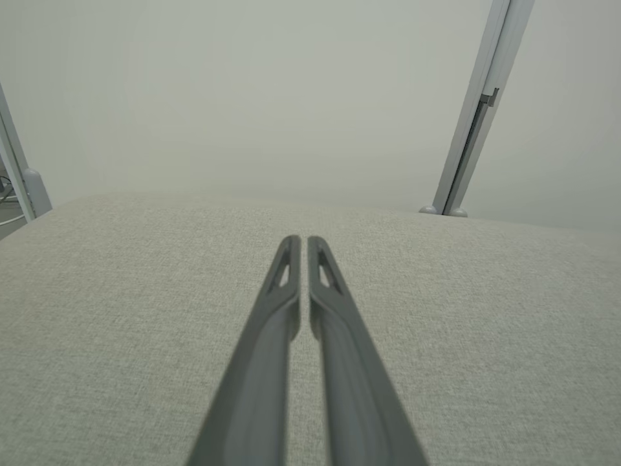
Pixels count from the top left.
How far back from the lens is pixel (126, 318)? Estimated at 0.243 metres.
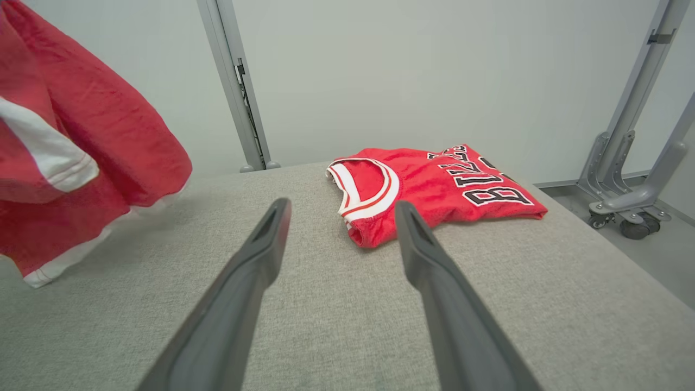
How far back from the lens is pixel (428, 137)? Estimated at 0.728 metres.
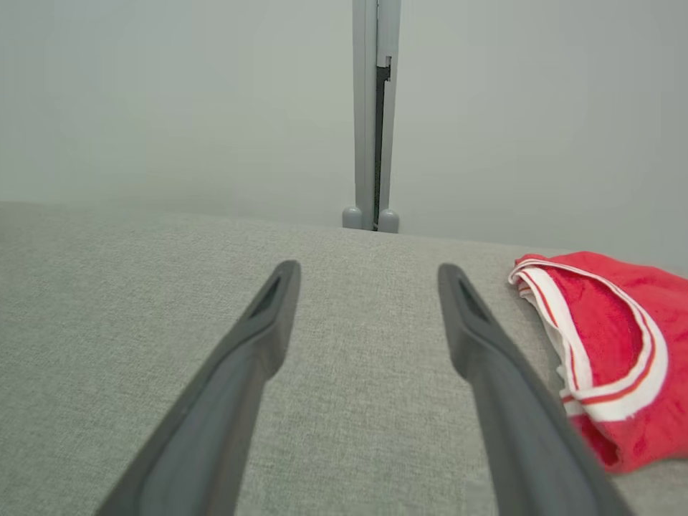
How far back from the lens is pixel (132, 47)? Estimated at 0.593 metres.
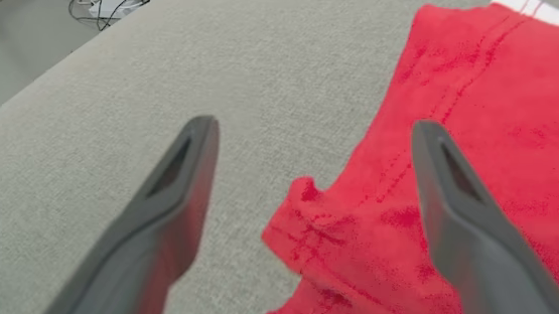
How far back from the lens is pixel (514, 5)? Estimated at 0.175 metres.
